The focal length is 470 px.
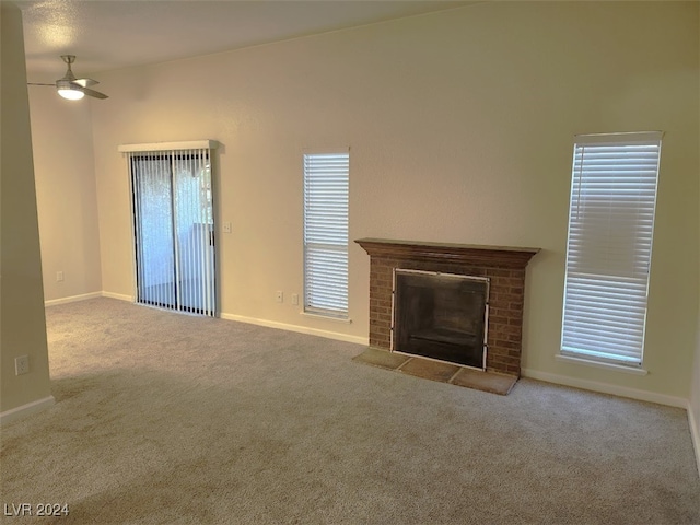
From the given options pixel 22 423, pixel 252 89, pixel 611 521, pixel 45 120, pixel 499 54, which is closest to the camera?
pixel 611 521

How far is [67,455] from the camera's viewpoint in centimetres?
266

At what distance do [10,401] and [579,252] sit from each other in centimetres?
408

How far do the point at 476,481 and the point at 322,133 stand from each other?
3344 millimetres

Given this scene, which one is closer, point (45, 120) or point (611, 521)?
point (611, 521)

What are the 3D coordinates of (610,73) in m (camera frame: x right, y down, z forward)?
(1.84, -1.33, 3.34)

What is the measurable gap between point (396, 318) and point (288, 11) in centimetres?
276

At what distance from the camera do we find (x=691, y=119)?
3.13m

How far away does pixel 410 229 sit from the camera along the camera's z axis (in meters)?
4.27

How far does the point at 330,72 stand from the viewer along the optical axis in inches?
176

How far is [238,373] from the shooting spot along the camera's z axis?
3.87 m

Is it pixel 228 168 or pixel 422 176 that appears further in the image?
pixel 228 168

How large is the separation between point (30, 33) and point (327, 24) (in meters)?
2.66

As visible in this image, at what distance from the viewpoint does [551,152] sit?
3.58 metres

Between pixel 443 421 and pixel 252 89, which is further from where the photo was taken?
pixel 252 89

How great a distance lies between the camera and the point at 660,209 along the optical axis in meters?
3.26

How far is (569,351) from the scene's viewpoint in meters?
3.69

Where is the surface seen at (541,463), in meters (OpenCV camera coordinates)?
(1.06, 1.11, 2.61)

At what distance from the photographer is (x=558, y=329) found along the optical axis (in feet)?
12.2

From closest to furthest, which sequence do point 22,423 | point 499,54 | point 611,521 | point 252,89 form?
point 611,521 < point 22,423 < point 499,54 < point 252,89

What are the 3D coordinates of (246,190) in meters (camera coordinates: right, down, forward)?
(-1.12, -0.78, 5.16)

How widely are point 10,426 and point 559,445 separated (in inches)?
133

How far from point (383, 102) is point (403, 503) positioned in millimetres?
3258
